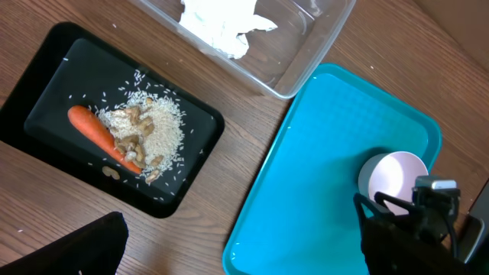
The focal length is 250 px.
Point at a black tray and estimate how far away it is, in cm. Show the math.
Pixel: (77, 68)
Opposite edges: (77, 177), (144, 67)
Span in the image = √((144 - 77)² + (177 - 67)²) = 129 px
Physical span ≈ 19.9 cm
Depth = focal length × physical span / span in the image = 250 × 19.9 / 129 = 38.6 cm
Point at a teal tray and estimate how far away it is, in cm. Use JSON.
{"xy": [348, 123], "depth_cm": 45.2}
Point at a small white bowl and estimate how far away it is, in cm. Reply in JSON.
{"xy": [391, 170], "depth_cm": 46.8}
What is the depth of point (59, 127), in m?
0.373
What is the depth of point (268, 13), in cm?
41.1
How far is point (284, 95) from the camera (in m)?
0.334
